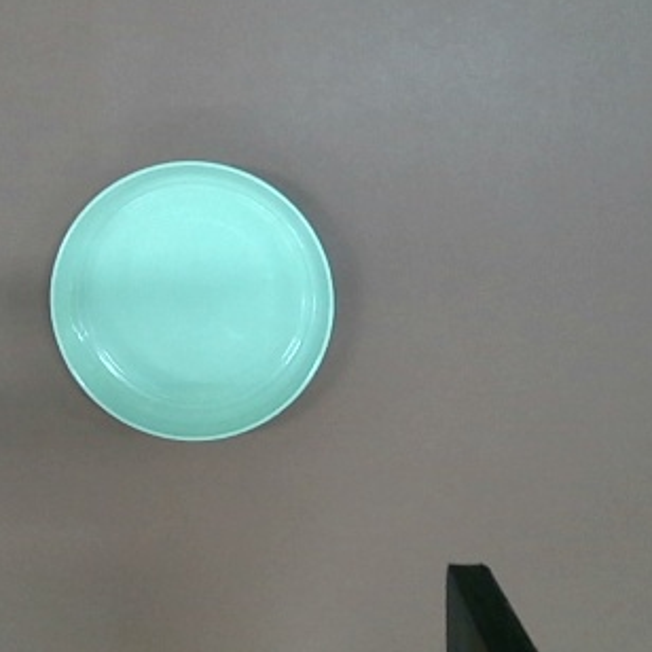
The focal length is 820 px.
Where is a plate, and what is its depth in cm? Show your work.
Position in the image: (191, 278)
Opposite edges: (51, 300), (333, 300)
Span in the image = 333 - 51 = 282 px
Physical span: about 19.7 cm
Distance = focal length * physical span / span in the image = 820 * 19.7 / 282 = 57.3 cm
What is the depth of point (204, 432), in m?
0.589
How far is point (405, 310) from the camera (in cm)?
59.4
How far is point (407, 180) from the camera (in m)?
0.580
